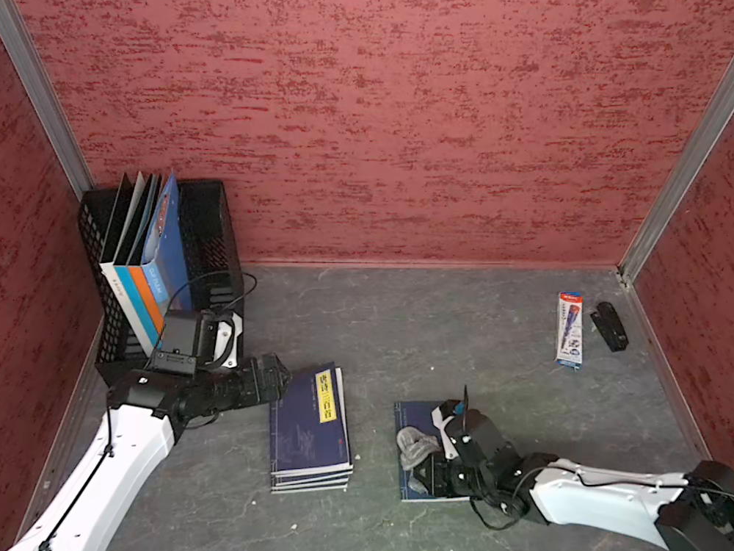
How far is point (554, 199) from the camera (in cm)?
111.4
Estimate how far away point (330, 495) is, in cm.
89.4
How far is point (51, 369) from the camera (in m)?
1.02
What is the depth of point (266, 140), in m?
1.01
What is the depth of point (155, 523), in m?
0.87
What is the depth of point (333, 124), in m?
0.98
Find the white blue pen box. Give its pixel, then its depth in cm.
(569, 303), 115.6 cm
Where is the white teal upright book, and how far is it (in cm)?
(123, 267), 80.2 cm
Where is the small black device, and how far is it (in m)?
(605, 318), 1.097 m
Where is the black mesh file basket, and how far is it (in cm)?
(217, 265), 115.8 cm
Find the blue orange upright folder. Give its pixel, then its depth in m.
(166, 258), 0.836 m
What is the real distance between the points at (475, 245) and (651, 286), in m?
0.40
